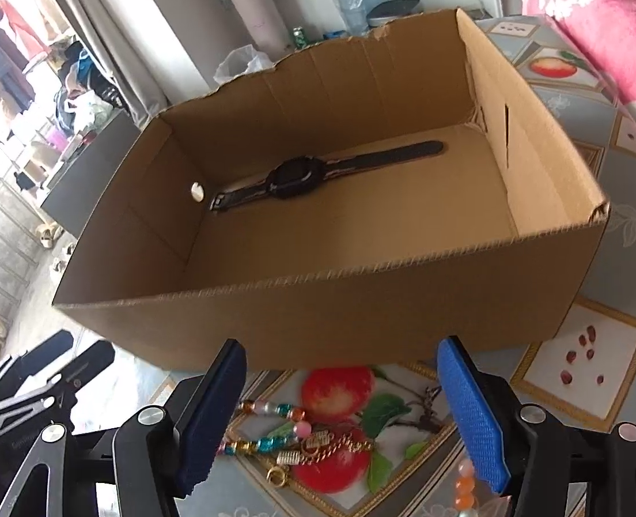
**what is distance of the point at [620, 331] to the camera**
13.5 cm.

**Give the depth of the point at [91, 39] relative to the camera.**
About 118.7 cm.

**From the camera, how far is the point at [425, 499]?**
About 14.2 cm.

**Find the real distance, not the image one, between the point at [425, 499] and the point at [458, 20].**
My estimate is 30.8 cm.

